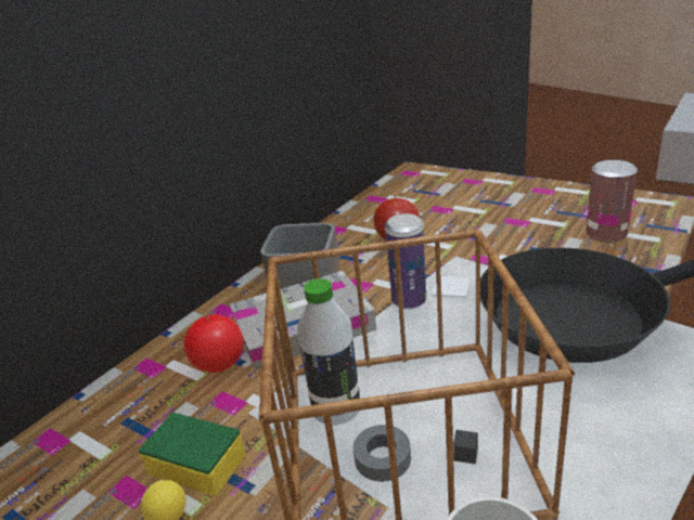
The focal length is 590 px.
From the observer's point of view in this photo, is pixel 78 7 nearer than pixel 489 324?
No

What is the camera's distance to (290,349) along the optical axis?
0.73 m

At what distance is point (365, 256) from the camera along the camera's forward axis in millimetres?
1020

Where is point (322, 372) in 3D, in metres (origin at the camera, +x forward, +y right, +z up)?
(0.639, -0.027, -0.122)

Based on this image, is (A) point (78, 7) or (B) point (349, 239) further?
(B) point (349, 239)

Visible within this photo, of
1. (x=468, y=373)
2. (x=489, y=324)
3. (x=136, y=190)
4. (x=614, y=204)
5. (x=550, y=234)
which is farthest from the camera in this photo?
(x=550, y=234)

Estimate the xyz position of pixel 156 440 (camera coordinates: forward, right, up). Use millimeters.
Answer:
(633, -205, -195)

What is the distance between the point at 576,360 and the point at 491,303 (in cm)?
14.6

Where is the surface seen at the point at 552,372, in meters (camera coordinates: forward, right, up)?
(0.459, 0.161, -0.088)

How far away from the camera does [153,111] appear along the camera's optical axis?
0.87 metres

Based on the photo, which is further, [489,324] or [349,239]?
[349,239]

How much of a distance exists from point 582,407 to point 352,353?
0.873ft

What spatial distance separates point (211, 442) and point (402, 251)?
0.36 meters

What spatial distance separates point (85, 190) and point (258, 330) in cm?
30.8

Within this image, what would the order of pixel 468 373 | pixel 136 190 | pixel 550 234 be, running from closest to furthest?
pixel 468 373 < pixel 136 190 < pixel 550 234

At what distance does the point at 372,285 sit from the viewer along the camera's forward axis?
36.78 inches

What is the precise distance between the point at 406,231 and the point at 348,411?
15.20 inches

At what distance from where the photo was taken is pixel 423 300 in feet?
2.83

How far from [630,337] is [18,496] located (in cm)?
74.4

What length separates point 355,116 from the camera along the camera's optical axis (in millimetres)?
1317

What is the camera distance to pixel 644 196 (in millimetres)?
1105

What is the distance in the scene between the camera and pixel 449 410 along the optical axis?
18.26 inches

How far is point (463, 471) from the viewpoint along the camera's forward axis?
1.972 feet
